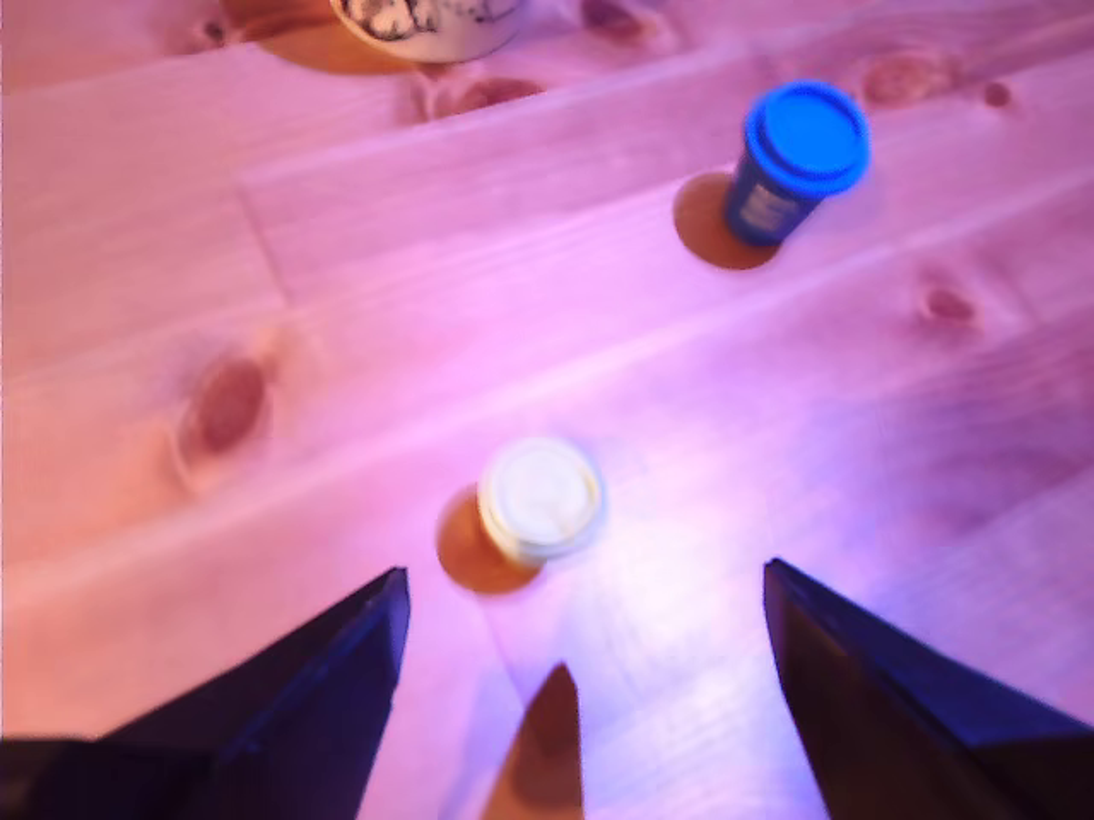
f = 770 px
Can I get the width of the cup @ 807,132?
1.3 in
